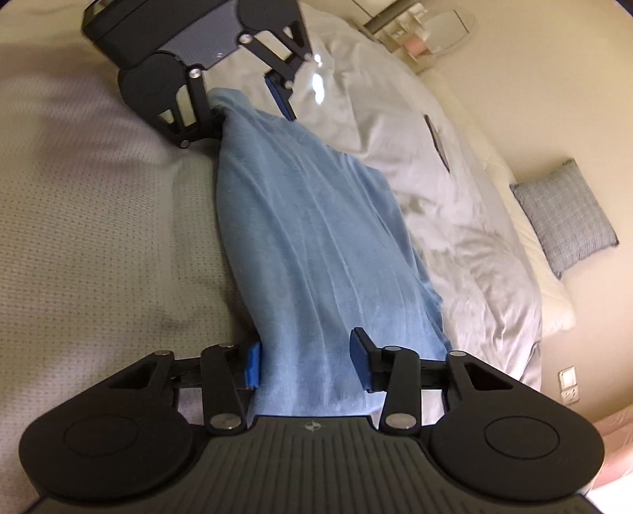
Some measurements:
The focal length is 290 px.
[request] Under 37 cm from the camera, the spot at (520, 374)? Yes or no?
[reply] no
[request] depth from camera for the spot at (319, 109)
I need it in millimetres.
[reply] 373 mm
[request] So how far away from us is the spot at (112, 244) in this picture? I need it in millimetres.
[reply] 107 mm
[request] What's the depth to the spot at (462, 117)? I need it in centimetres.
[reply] 122.0 cm
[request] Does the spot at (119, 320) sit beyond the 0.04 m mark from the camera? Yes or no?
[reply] yes
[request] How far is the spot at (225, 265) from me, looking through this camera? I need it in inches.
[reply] 5.7 in
